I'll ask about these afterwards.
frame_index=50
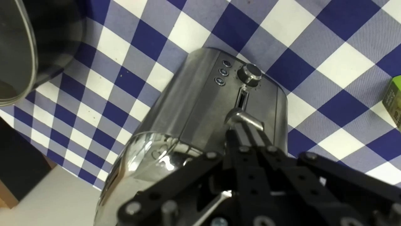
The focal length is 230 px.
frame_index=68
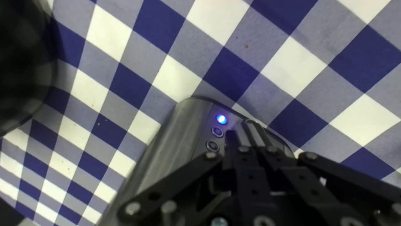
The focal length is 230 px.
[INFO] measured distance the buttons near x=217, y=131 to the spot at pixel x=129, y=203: 12.0 cm
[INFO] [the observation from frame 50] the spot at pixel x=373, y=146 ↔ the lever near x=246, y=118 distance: 25.6 cm
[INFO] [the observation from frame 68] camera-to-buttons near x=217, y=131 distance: 20.0 cm
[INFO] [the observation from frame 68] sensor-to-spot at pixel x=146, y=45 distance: 24.5 cm
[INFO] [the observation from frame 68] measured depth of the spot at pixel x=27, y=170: 41.4 cm
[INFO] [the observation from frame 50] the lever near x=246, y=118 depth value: 17.3 cm
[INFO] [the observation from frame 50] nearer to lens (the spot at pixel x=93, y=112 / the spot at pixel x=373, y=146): the spot at pixel x=373, y=146
